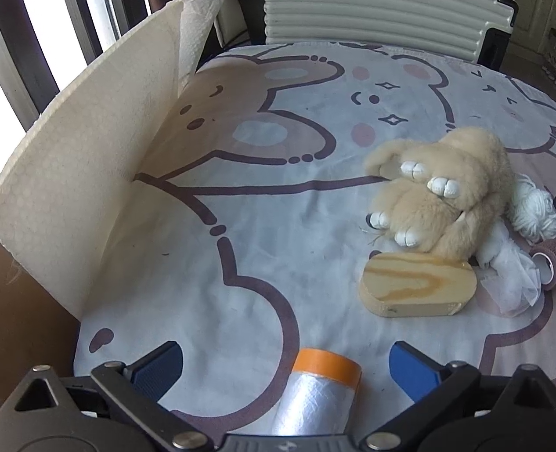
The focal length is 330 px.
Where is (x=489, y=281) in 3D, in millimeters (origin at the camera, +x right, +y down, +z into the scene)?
(166, 39, 215)

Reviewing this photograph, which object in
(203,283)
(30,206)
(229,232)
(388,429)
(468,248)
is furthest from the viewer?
(229,232)

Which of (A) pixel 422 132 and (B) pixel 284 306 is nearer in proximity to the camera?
(B) pixel 284 306

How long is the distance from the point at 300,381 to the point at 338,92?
0.39 meters

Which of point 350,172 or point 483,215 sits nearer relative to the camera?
point 483,215

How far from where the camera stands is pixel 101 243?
0.964 feet

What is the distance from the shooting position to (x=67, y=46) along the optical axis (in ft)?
1.18

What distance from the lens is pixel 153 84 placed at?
347 millimetres

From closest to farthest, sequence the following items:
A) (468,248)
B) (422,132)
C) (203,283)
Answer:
(468,248), (203,283), (422,132)

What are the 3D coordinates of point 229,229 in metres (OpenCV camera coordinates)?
(-0.044, 0.003, 0.294)

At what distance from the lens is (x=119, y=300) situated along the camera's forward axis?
0.26m

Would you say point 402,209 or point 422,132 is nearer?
point 402,209

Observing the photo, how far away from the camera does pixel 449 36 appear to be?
0.49 metres

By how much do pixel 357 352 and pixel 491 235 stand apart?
15.1cm

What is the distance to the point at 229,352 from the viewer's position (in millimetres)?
221

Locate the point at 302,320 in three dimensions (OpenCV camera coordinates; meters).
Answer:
(0.018, 0.070, 0.234)

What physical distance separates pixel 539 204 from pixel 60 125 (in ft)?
1.36

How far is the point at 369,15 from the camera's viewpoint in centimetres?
49.0

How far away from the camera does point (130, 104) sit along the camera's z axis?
0.995 feet

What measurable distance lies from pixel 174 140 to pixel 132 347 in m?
0.26

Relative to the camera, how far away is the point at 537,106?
0.45 metres

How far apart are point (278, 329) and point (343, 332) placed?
4.8 centimetres

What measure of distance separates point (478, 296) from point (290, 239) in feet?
0.56
